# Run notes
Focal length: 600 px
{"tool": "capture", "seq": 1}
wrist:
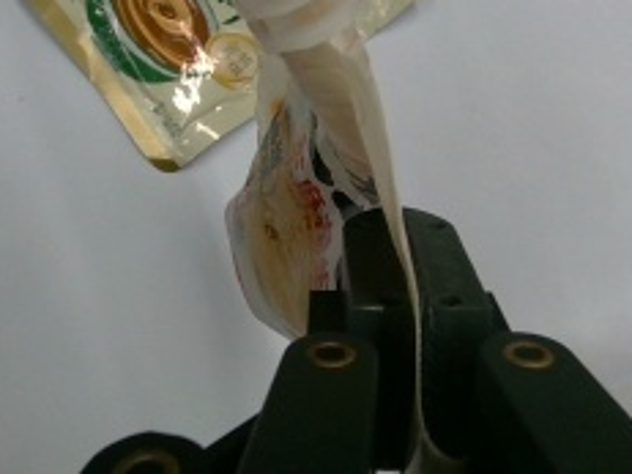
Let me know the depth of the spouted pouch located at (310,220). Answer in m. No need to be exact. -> Depth: 0.15 metres.
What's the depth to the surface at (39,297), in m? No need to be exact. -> The camera is 0.27 metres from the surface at (39,297).
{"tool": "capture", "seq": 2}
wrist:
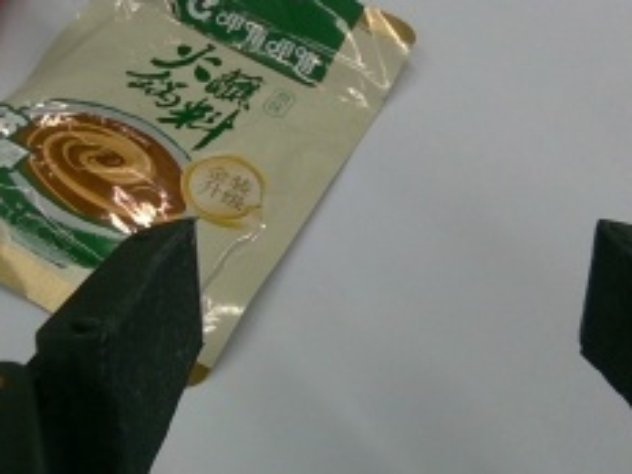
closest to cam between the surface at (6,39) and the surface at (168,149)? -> The surface at (168,149), it seems.
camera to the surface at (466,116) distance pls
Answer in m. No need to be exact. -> Around 0.25 metres.
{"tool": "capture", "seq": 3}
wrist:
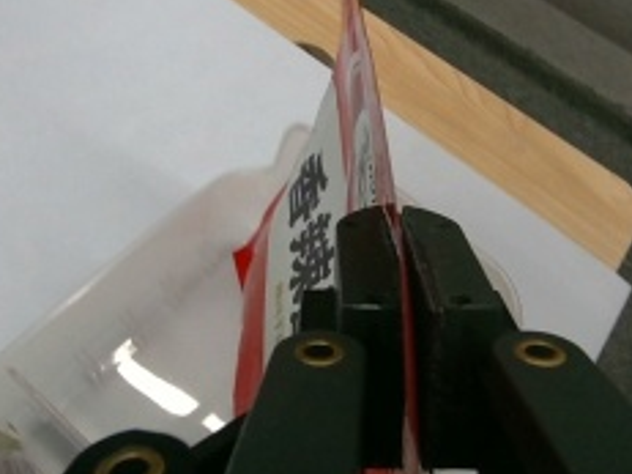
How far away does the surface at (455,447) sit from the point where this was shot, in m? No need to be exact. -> Roughly 0.08 metres.
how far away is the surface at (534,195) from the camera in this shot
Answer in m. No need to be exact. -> About 0.39 metres.
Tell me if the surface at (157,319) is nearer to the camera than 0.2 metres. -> nope
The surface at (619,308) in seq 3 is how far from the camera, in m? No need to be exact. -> Close to 0.33 metres.
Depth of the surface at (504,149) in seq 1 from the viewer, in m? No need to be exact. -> 0.33 metres.
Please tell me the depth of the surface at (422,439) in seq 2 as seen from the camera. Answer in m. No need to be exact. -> Estimated at 0.17 metres.
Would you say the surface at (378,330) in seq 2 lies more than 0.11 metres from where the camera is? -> yep
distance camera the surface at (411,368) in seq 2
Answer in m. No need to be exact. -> I'd say 0.19 metres.
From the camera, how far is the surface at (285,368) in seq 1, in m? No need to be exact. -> 0.07 metres.
